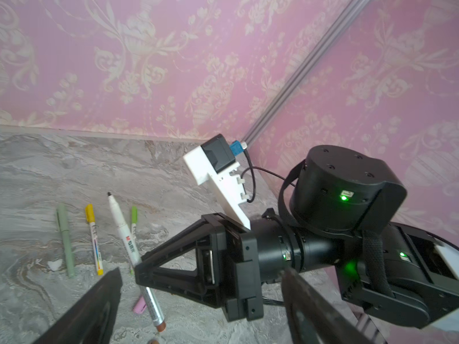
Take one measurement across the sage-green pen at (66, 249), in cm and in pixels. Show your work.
Physical size ≈ 13.7 cm
Endpoints: (60, 203), (70, 277)
Size in pixels = √((70 - 60)² + (277 - 203)²) = 75 px
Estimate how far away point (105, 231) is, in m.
0.413
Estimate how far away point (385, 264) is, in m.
0.175
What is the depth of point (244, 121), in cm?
86.1
